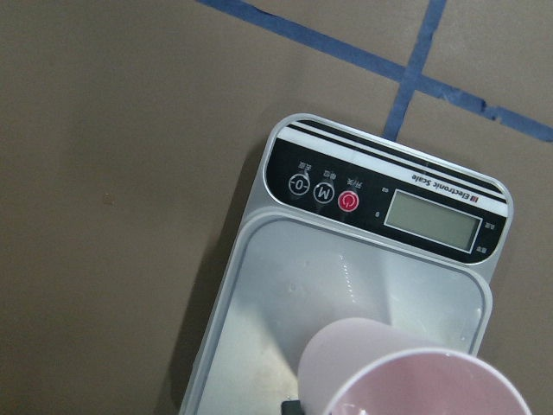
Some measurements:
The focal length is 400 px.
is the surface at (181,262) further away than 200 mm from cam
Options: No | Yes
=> Yes
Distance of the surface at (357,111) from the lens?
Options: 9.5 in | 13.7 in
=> 9.5 in
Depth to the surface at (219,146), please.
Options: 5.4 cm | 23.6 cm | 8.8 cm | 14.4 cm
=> 23.6 cm
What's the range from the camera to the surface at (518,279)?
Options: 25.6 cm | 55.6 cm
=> 25.6 cm
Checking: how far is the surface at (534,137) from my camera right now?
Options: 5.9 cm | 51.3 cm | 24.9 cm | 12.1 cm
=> 24.9 cm
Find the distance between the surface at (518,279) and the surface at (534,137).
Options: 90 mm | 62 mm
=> 90 mm
